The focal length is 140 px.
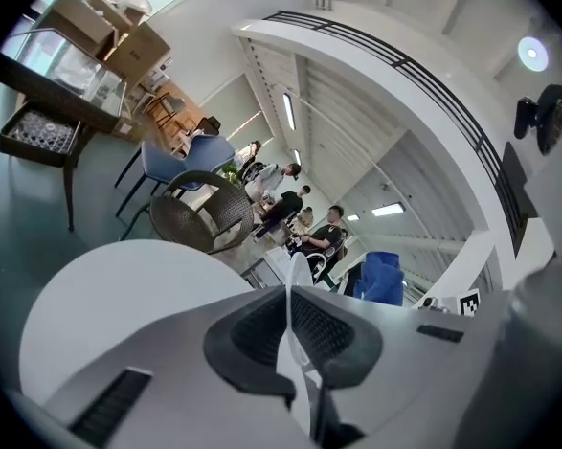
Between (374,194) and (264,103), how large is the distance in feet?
14.721

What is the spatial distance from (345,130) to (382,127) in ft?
3.000

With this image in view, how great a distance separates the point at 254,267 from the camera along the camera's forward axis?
1180 millimetres

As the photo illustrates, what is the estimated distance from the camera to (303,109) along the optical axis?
8.823 feet

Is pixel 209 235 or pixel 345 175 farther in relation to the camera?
pixel 345 175

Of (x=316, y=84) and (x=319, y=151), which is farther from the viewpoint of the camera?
(x=319, y=151)

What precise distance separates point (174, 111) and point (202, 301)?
378.3 cm

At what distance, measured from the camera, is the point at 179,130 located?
283.6 cm

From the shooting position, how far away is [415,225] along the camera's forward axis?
2.321 m

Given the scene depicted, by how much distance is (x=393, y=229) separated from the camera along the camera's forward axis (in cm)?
325.9

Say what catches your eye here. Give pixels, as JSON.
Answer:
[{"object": "plate", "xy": [301, 270]}]

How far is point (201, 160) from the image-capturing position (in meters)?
0.974

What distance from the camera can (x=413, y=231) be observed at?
248.6cm

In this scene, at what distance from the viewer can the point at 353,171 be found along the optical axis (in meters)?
3.189

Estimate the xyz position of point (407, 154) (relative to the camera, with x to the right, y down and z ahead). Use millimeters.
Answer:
(1737, -952, 1460)

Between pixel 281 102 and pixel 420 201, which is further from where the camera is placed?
pixel 281 102

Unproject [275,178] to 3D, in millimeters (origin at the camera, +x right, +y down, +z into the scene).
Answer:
(-90, -695, 2113)

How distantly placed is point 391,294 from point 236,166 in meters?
1.408
